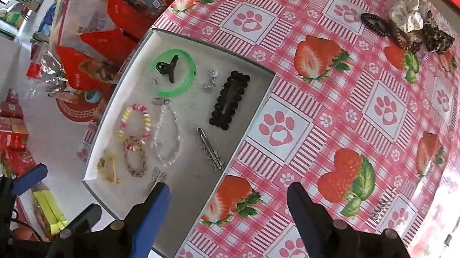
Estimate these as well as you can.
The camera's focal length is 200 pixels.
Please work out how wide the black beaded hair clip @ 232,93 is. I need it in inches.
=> 1.1
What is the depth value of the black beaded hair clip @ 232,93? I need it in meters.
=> 0.260
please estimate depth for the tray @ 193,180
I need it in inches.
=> 10.4
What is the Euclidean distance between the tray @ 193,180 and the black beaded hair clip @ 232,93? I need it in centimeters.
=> 13.1
